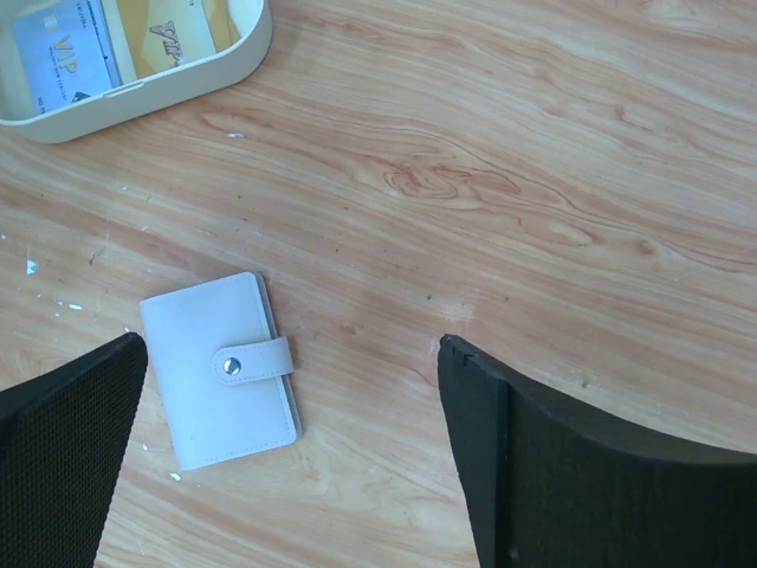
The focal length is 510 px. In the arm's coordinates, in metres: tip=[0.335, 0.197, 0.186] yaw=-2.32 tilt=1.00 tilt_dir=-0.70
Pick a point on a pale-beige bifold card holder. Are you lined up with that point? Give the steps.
Pale-beige bifold card holder: at (220, 354)
Going straight down, the gripper lands at: (323, 348)
Offset right in the image ≈ -0.059 m
Offset up in the image ≈ -0.004 m
Image right, in the arm's axes = (cos(yaw), sin(yaw)) = (cos(-2.32), sin(-2.32)) = (-0.681, -0.732)
Image up, in the arm's axes = (-sin(yaw), cos(yaw)) = (0.732, -0.681)
Move = offset right · image right + offset up · image up = -0.059 · (-0.681, -0.732) + (-0.004) · (0.732, -0.681) = (0.037, 0.046) m
Target = tip + move = (0.335, 0.197) + (0.037, 0.046) = (0.372, 0.243) m
Length of the move = √(0.037² + 0.046²) = 0.059 m
Lined up (within 0.02 m)? 0.059 ≥ 0.02, so no
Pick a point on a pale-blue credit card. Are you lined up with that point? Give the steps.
Pale-blue credit card: at (56, 38)
Going straight down, the gripper lands at: (323, 348)
Offset right in the image ≈ -0.175 m
Offset up in the image ≈ 0.202 m
Image right, in the arm's axes = (cos(yaw), sin(yaw)) = (cos(-2.32), sin(-2.32)) = (-0.681, -0.732)
Image up, in the arm's axes = (-sin(yaw), cos(yaw)) = (0.732, -0.681)
Move = offset right · image right + offset up · image up = -0.175 · (-0.681, -0.732) + 0.202 · (0.732, -0.681) = (0.267, -0.009) m
Target = tip + move = (0.335, 0.197) + (0.267, -0.009) = (0.602, 0.188) m
Length of the move = √(0.267² + (-0.009)²) = 0.267 m
Lined up (within 0.02 m)? 0.267 ≥ 0.02, so no
